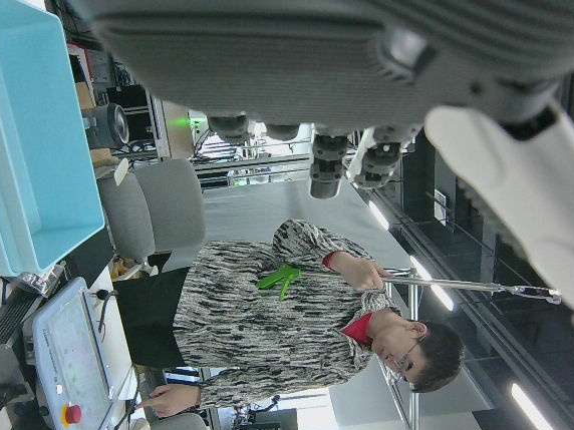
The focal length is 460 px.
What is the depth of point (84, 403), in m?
0.846
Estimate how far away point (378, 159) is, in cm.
19.4
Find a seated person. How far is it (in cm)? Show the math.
Position in the image: (291, 320)
Opposite edges: (287, 221), (303, 390)
Span in pixels = sqrt((303 - 287)**2 + (390 - 221)**2) = 170 px
Real span ~ 56.1 cm
Distance from the camera = focal length * real span / span in pixels = 460 * 56.1 / 170 = 151.8 cm
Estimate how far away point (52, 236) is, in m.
0.702
